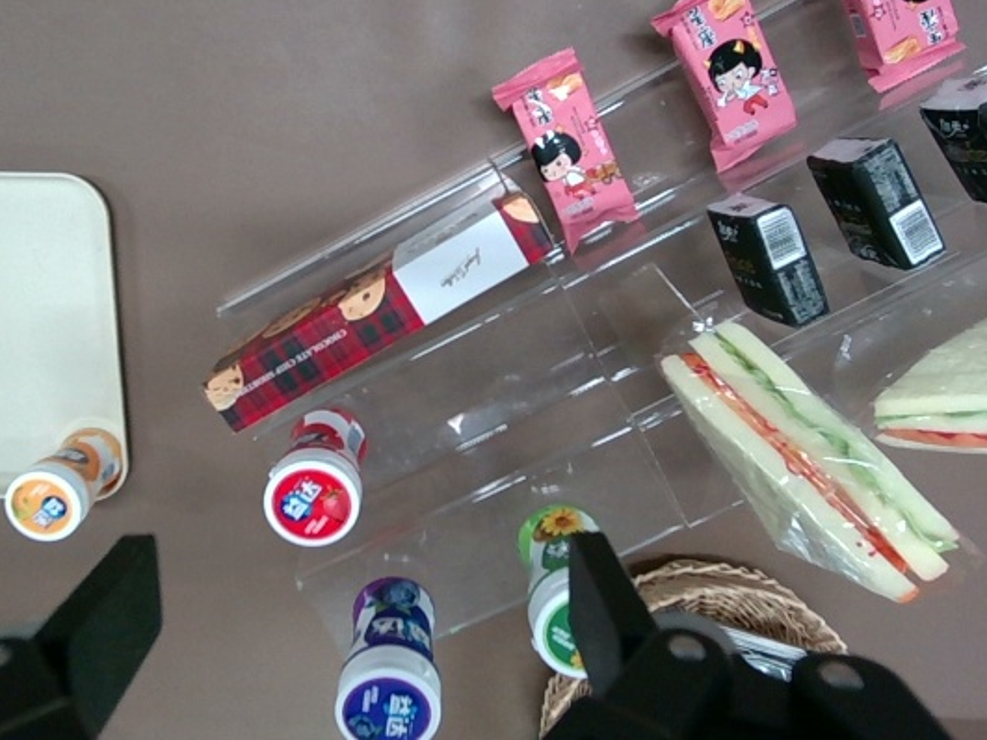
the sandwich grasp width (inches)	2.6
the sandwich depth from viewpoint (inches)	13.8
